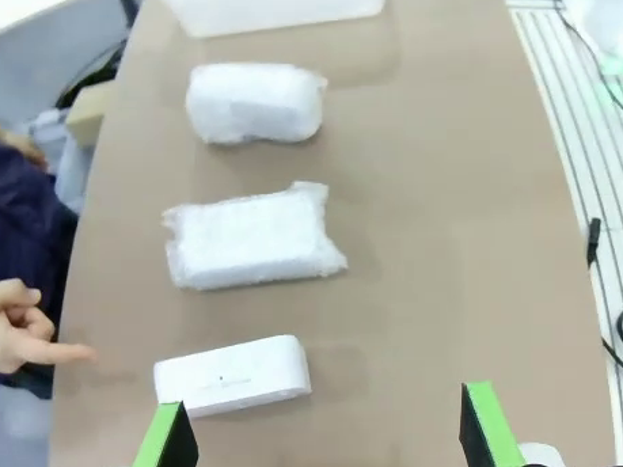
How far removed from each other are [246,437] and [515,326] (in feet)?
0.937

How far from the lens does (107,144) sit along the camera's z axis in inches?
25.01

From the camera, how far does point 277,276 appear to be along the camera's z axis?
49.1 cm

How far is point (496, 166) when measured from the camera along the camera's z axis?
53.5 cm

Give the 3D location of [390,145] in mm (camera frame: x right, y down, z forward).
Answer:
(91, -103, 566)

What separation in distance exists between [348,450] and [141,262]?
1.012ft

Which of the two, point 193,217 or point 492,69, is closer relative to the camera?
point 193,217

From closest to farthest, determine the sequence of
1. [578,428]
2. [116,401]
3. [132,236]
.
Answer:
[578,428]
[116,401]
[132,236]

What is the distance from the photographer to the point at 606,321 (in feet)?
1.854

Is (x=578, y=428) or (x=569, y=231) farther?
(x=569, y=231)

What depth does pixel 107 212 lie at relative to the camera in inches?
23.02

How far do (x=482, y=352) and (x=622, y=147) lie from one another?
1.552ft

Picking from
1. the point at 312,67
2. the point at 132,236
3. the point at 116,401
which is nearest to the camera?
the point at 116,401

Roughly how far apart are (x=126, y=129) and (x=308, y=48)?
274mm

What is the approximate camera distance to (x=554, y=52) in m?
0.776

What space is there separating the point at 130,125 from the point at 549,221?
0.546m

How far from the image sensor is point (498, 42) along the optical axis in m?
0.619

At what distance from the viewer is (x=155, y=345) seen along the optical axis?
499 millimetres

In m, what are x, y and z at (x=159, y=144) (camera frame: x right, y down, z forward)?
(-0.198, -0.117, 0.618)

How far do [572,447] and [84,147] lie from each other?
5.954 ft

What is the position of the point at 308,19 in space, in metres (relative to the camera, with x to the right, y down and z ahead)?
(-0.005, -0.307, 0.665)

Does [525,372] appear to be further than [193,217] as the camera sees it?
No

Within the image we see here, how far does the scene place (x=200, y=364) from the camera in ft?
1.340
